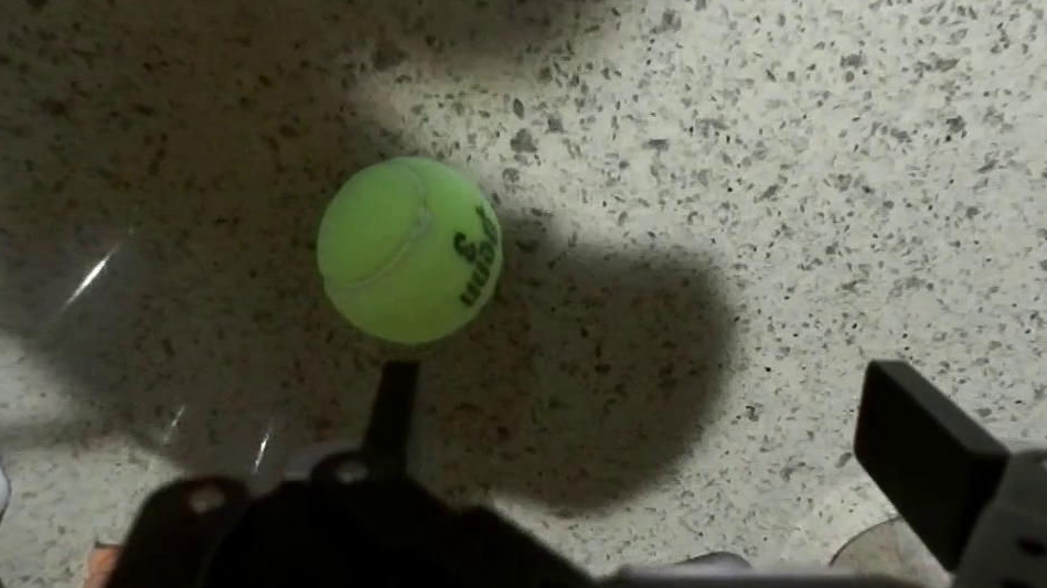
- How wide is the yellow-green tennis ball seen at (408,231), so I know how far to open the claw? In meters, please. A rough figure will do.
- About 0.06 meters, judging by the image.
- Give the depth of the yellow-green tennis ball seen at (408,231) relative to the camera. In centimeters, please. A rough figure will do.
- Roughly 27 centimeters.
